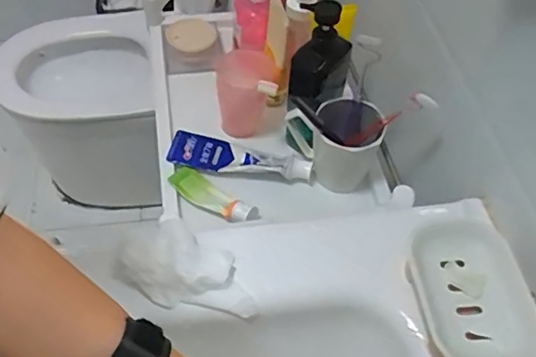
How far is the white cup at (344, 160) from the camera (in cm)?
68.6
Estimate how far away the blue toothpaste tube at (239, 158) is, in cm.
72.3
